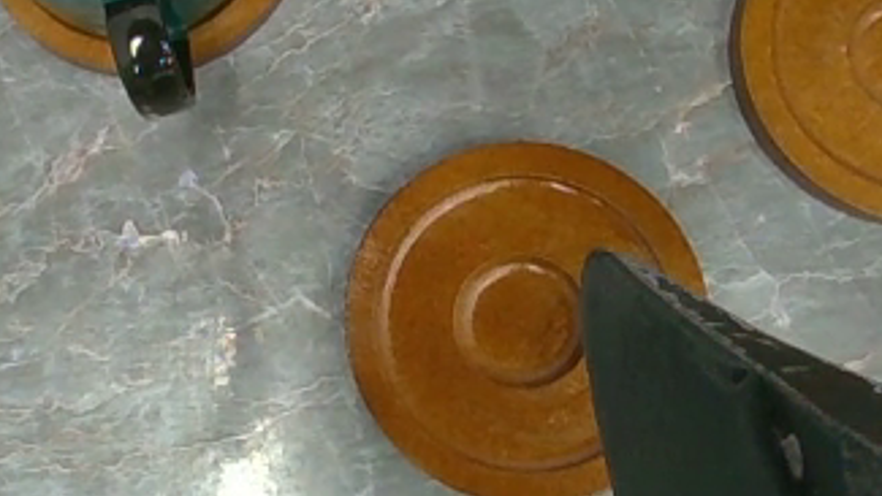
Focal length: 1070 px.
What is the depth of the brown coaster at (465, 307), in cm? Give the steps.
Real span: about 10.8 cm
Opposite edges: (431, 473), (588, 154)
Span in the image = sqrt((588 - 431)^2 + (473 - 154)^2) = 356 px
Distance from the camera = focal length * real span / span in the image = 1070 * 10.8 / 356 = 32.5 cm
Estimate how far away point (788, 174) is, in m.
0.333
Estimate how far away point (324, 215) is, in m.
0.342
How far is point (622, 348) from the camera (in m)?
0.129
